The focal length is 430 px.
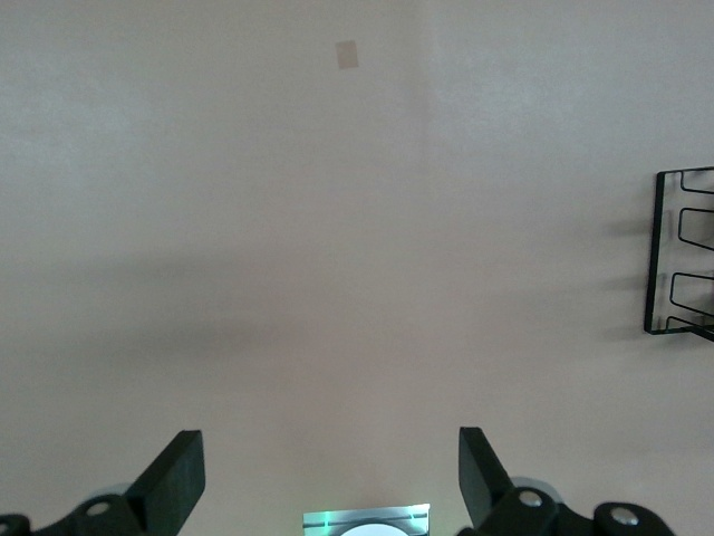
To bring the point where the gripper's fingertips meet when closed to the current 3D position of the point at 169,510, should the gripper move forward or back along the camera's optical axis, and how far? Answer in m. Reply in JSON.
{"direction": "back", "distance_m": 0.042}

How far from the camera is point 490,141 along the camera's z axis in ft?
1.775

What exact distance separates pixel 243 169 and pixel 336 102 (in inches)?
5.49

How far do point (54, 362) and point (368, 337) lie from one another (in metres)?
0.426

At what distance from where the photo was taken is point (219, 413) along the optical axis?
60.8 cm

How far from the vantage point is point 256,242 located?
1.820 ft

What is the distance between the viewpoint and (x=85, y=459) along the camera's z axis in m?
0.613

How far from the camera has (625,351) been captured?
0.618 m

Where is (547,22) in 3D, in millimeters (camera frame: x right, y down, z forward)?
(223, -299, 512)

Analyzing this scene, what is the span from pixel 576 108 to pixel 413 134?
20.7 cm

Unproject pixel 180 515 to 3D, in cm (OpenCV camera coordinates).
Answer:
(-5.5, 7.4, 13.1)

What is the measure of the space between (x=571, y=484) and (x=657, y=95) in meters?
0.568

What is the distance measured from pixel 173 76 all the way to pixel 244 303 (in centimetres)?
28.7

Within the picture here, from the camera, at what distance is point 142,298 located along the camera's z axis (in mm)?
564

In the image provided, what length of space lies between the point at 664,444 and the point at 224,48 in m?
0.832

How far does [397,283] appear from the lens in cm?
57.7

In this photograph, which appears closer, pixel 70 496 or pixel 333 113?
pixel 333 113

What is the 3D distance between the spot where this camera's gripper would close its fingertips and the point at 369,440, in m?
0.501

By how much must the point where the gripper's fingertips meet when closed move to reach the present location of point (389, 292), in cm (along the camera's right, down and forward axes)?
(5.0, -3.7, 41.5)

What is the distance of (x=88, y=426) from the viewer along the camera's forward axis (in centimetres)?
60.2

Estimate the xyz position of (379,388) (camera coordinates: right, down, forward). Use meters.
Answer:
(0.027, 0.163, 0.611)

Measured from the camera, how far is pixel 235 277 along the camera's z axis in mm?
564

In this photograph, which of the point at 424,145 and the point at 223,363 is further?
the point at 223,363

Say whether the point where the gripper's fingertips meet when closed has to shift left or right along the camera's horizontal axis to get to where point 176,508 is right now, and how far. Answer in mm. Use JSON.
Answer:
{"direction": "left", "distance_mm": 45}

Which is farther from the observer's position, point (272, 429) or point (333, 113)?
point (272, 429)
